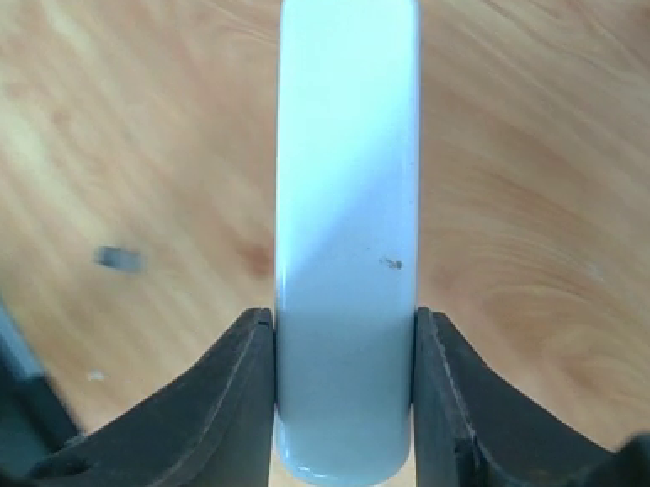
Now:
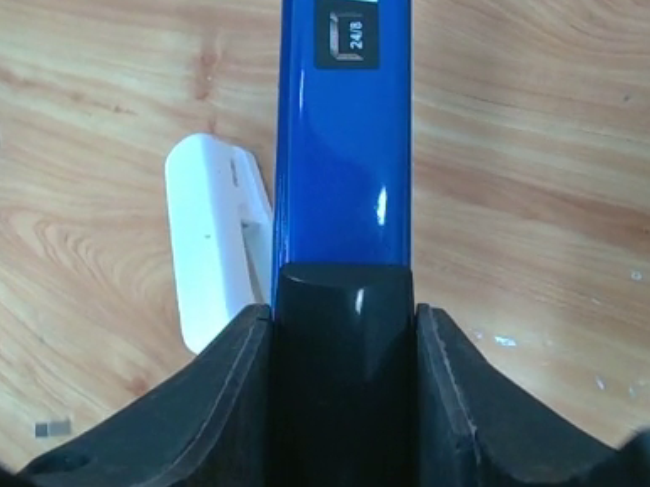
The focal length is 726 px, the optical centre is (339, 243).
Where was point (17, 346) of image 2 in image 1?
[93, 131]
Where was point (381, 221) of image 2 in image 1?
moved
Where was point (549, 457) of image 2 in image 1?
on the gripper
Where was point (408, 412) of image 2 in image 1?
moved
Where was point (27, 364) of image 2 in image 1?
[101, 161]
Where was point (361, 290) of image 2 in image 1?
moved
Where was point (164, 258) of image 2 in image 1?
hidden
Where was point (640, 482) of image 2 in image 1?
on the gripper
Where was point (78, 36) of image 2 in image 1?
out of view
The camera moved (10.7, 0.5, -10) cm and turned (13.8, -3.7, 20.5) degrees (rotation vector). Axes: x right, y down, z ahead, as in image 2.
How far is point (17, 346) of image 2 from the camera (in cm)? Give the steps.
Match in image 1: (93, 131)
Lens distortion: small
With the camera's turn undone = (93, 131) rotated by (-13.8, 3.7, -20.5) degrees = (150, 387)
Parallax in x = 150 − 17 = 133 px
Pixels from centre = 150 − 339 = -189 px
Depth = (focal length × move right − pixels from centre × move ahead) / parallax = (726 × 10.7 − (-189) × (-10)) / 133 = (7768.2 − 1890) / 133 = 5878.2 / 133 = 44.2 cm
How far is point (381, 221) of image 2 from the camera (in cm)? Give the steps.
Match in image 1: it moved, so can't triangulate
Estimated depth ≈ 13.8 cm
